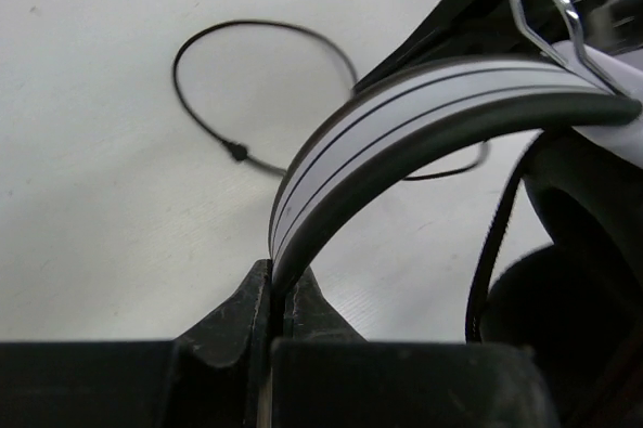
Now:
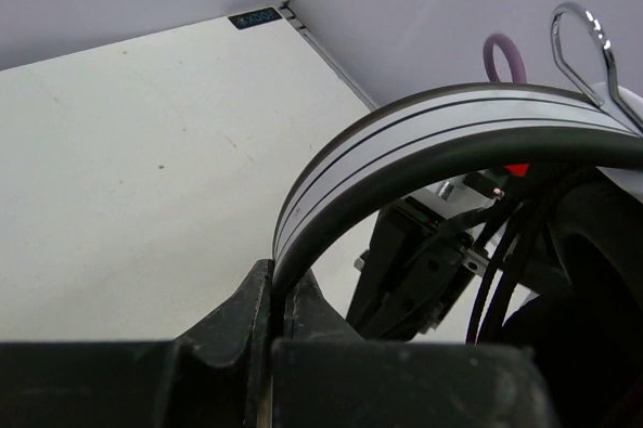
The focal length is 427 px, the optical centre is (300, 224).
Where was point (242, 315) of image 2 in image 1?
on the gripper
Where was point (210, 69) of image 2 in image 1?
out of view
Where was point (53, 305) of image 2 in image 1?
[119, 136]
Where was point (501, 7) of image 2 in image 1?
out of view
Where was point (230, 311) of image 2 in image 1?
on the gripper
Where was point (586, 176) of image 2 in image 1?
moved
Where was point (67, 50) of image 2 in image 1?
out of view
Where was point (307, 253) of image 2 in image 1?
on the gripper
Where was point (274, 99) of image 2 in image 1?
out of view
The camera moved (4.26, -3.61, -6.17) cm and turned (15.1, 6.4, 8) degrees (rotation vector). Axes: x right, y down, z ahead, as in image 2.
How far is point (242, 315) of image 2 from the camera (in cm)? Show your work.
Match in image 1: it moves with the camera, so can't triangulate
Depth ≈ 9.5 cm
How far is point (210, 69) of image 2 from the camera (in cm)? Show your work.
Match in image 1: out of view, so can't triangulate
Depth ≈ 67.1 cm
